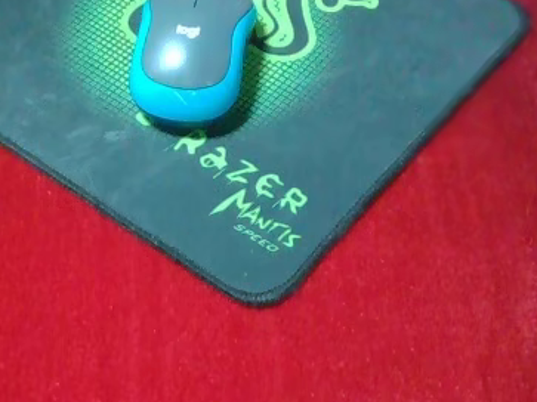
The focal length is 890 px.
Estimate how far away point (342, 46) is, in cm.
47.2
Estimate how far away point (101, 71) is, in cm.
46.7
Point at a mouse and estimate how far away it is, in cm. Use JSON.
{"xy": [190, 56], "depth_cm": 42.5}
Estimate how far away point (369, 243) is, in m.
0.413
